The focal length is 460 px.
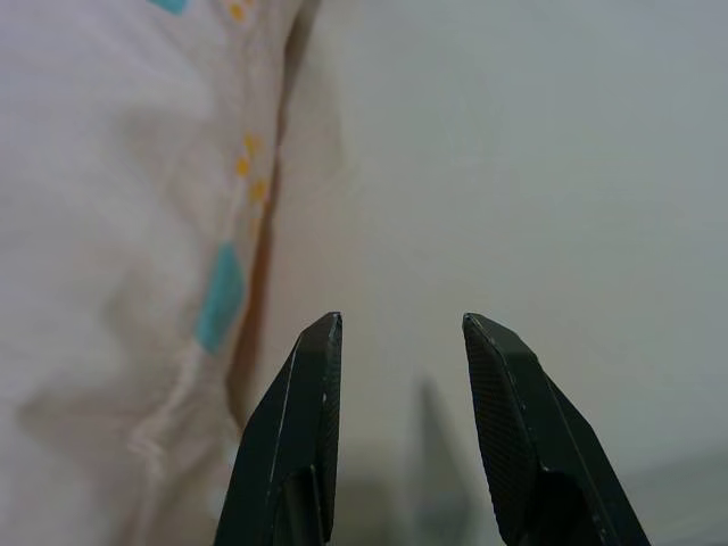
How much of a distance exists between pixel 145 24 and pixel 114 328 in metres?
0.116

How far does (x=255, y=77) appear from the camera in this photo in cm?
22.1

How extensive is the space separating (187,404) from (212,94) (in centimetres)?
11.6

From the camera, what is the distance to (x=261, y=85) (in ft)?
0.742

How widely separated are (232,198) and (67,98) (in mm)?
58

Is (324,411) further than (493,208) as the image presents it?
No

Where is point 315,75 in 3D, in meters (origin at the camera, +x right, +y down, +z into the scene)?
(-0.028, -0.117, 0.285)

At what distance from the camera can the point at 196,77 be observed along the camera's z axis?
0.559 ft

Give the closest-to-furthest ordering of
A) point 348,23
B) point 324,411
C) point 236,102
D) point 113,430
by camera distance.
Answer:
point 324,411 → point 113,430 → point 236,102 → point 348,23

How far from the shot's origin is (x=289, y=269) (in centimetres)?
21.2

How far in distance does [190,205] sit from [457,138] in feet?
0.445

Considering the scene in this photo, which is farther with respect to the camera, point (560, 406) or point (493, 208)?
point (493, 208)

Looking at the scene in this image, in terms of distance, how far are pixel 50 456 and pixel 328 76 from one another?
24.9cm

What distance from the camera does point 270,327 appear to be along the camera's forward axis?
0.649 feet

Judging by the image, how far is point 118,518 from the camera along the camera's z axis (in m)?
0.091

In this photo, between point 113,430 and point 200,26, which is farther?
point 200,26

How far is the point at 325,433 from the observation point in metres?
0.076

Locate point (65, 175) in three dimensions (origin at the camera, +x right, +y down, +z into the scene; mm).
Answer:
(-77, -23, 120)

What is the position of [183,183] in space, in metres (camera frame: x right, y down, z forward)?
(-0.057, -0.026, 0.147)

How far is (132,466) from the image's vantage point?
0.319 ft

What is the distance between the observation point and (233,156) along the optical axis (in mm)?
179

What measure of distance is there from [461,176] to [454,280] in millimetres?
54

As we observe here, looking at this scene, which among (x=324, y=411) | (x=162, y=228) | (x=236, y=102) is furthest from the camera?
(x=236, y=102)
